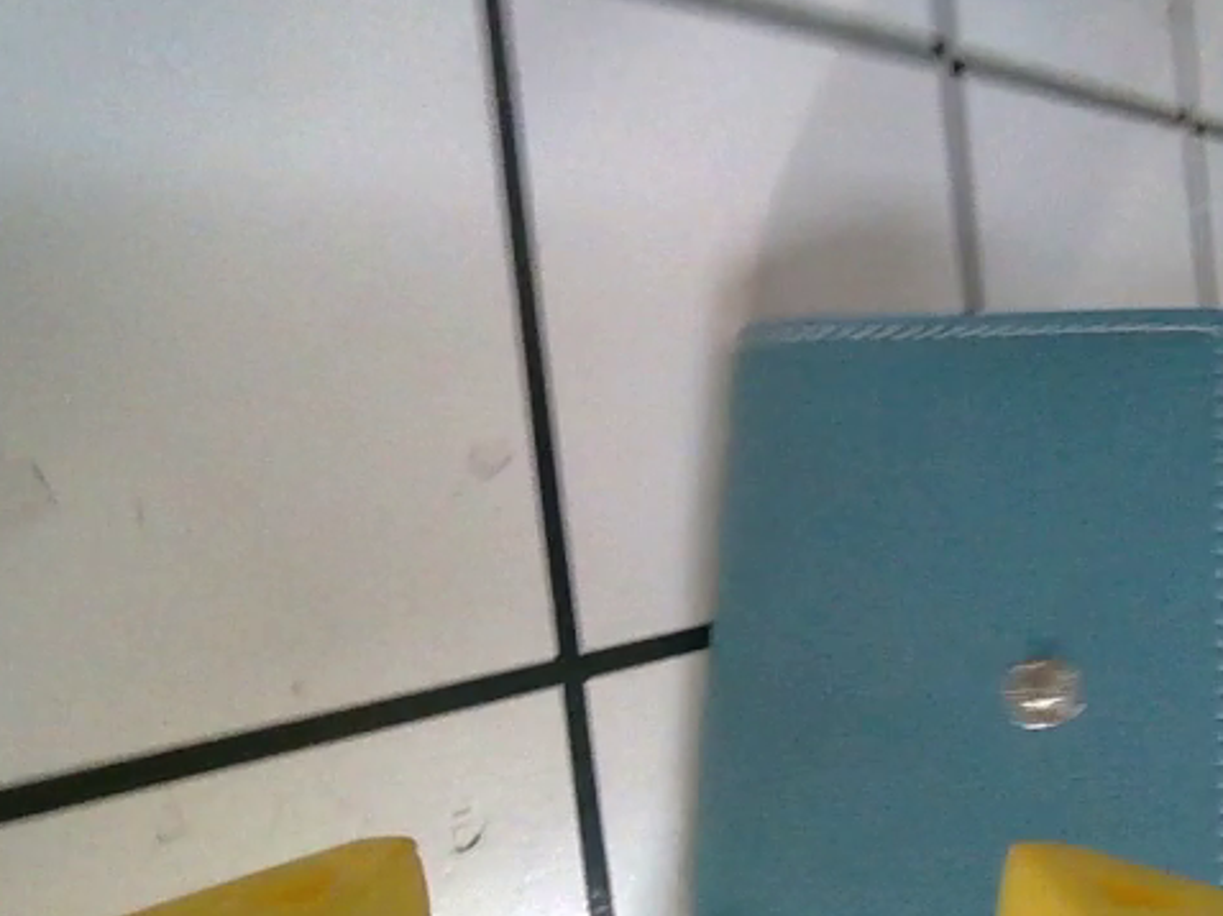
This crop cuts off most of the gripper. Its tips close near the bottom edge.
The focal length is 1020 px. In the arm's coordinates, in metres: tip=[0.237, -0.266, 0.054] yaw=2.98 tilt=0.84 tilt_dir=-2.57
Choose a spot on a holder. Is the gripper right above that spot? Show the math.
Holder: pixel (981, 671)
Where the gripper would land: (473, 805)
Gap right in the picture ~ 0.066 m
Gap up in the picture ~ 0.016 m
Picture right, in the arm's axes = (cos(yaw), sin(yaw)) = (cos(2.98), sin(2.98)) = (-0.987, 0.161)
Picture up, in the arm's axes = (-sin(yaw), cos(yaw)) = (-0.161, -0.987)
Move = gap right * picture right + gap up * picture up = 0.066 * (-0.987, 0.161) + 0.016 * (-0.161, -0.987) = (-0.068, -0.005) m
Target = tip + move = (0.237, -0.266) + (-0.068, -0.005) = (0.169, -0.271) m
Distance to move = sqrt((-0.068)**2 + (-0.005)**2) = 0.068 m
Lined up (within 0.02 m)? 0.068 >= 0.02, so no
